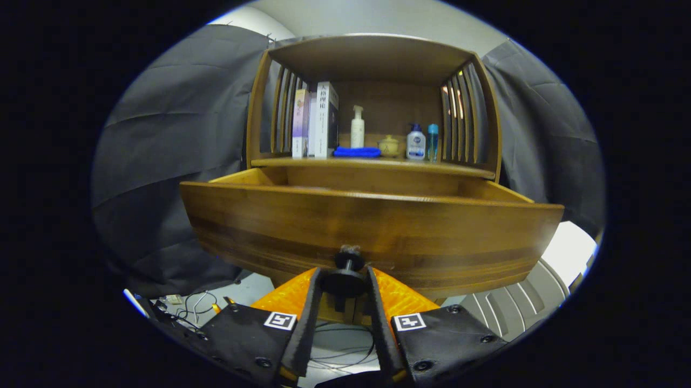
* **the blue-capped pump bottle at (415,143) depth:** 0.507 metres.
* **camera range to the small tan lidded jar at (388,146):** 0.525 metres.
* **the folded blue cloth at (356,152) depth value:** 0.481 metres.
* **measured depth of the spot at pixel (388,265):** 0.155 metres.
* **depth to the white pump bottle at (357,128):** 0.512 metres.
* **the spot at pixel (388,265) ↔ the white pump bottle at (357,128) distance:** 0.488 metres.
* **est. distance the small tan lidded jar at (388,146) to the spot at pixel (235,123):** 0.841 metres.
